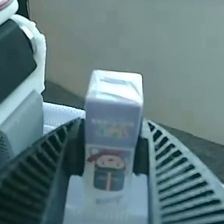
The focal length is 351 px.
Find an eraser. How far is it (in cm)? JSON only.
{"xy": [114, 100], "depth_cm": 11.0}
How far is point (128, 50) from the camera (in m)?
0.573
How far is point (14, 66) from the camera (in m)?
0.144
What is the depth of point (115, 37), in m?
0.585
